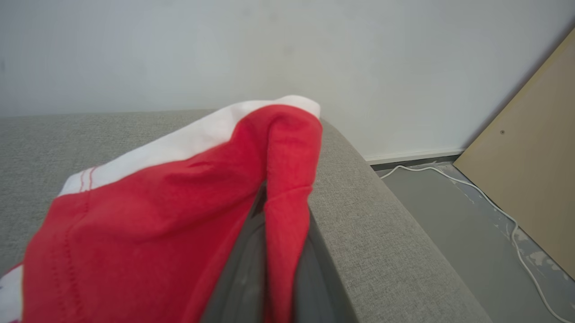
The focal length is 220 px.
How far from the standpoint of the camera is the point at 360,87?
0.52m

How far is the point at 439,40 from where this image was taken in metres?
0.50

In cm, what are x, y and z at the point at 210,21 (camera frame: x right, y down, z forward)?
(-11.7, -21.3, 33.6)

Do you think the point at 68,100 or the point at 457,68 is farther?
the point at 457,68

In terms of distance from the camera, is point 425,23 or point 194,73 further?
point 425,23

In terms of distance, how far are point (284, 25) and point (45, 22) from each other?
0.33 metres

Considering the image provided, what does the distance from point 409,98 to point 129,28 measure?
0.64 metres

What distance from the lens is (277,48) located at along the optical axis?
400 mm

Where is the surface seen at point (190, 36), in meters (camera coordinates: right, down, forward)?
(-0.150, -0.192, 0.340)

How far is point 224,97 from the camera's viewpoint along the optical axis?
0.43 m

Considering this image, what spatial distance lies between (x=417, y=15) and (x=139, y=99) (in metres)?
0.56

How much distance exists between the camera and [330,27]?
405 millimetres

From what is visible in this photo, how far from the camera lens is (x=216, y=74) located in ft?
1.29

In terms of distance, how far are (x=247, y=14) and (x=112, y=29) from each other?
194 millimetres

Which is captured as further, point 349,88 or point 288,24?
point 349,88

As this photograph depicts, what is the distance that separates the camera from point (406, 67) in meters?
0.53

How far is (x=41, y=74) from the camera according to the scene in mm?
299
